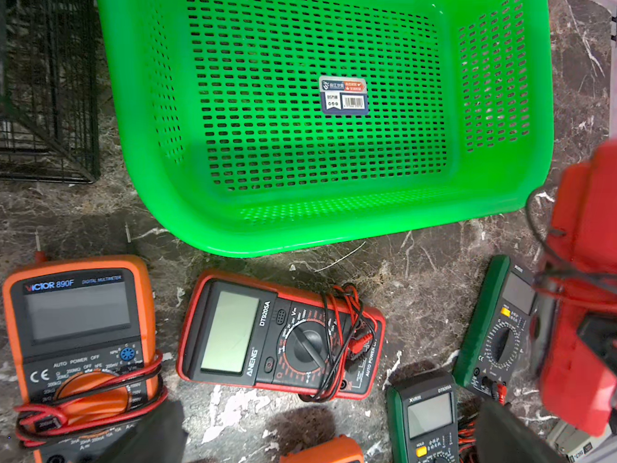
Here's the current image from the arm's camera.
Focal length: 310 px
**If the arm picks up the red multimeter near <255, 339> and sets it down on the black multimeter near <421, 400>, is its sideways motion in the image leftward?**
no

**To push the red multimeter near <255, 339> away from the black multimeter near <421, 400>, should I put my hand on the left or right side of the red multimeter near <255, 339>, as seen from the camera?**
right

